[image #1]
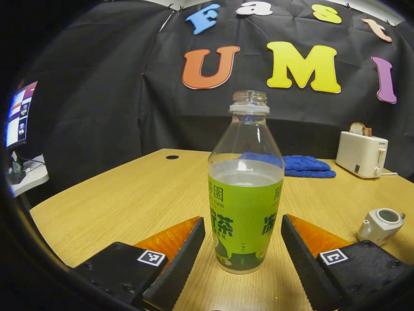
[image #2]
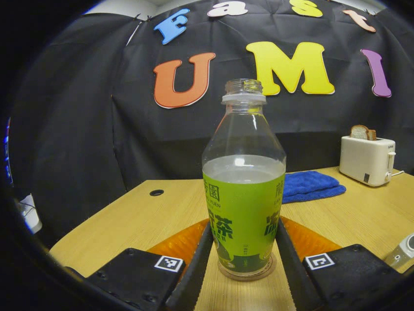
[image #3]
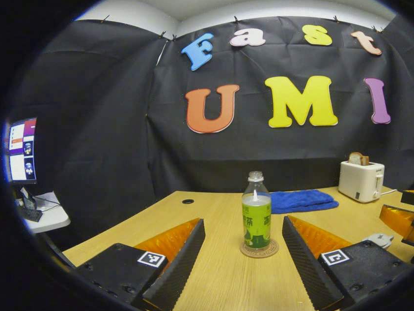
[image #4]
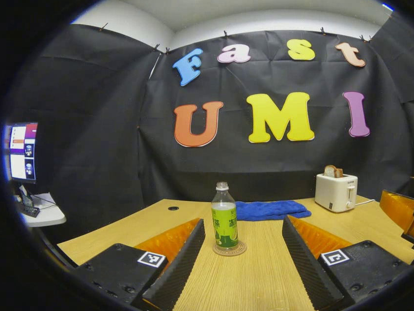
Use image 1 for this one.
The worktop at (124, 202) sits 0.28 m from the camera.
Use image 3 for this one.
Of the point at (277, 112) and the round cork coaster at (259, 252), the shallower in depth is the round cork coaster at (259, 252).
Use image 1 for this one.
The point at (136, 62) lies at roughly 0.68 m from the camera.
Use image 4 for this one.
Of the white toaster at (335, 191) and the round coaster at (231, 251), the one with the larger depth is the white toaster.
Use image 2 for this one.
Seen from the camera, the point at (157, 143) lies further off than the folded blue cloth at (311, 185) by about 0.30 m.
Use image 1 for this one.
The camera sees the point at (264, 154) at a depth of 0.10 m.
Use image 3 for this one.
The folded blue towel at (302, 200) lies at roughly 0.42 m from the camera.
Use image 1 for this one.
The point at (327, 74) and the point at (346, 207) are 0.59 m apart.
